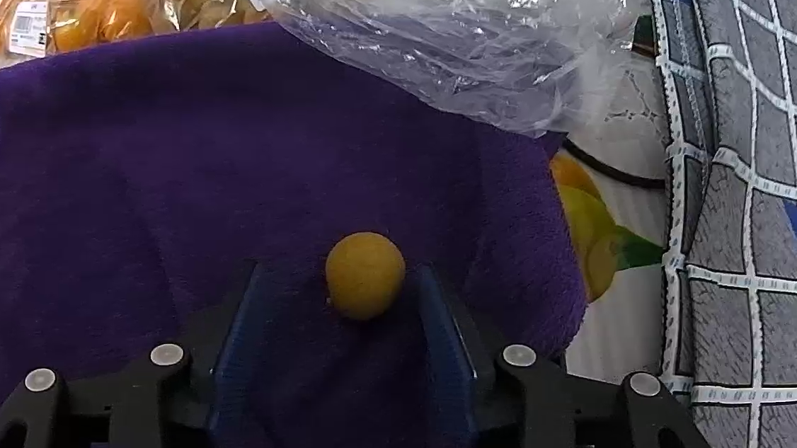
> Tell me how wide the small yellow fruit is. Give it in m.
around 0.023 meters
